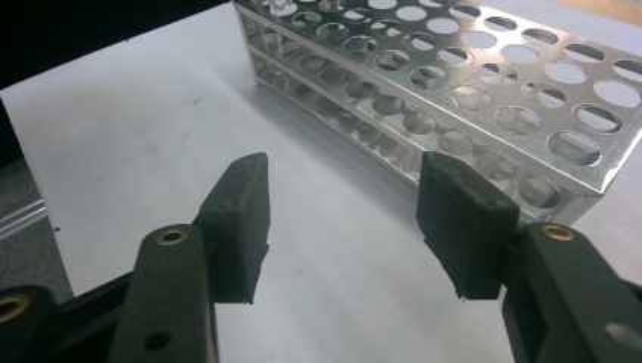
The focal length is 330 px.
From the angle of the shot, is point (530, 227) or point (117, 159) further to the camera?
point (117, 159)

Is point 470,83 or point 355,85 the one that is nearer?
point 470,83

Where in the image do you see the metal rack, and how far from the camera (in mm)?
(470, 83), 159 mm

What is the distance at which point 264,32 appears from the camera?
24.3 centimetres

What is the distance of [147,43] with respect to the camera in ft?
1.126

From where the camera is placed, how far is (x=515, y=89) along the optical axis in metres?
0.154

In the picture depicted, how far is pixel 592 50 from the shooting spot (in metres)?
0.173

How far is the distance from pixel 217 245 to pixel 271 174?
0.153m

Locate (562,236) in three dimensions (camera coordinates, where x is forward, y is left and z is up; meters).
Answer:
(0.069, -0.051, -0.012)

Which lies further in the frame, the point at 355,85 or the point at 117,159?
the point at 117,159

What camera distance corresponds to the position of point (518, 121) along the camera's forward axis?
14.3 cm

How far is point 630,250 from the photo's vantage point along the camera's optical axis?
0.179 m

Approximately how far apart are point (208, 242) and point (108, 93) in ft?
0.954

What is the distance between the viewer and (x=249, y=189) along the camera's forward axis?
3.32 inches

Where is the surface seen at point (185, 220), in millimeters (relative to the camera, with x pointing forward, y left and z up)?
(210, 86, -25)

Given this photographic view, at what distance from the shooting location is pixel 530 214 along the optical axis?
5.88 inches

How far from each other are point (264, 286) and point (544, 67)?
0.184 metres

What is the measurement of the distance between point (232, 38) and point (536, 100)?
293 millimetres
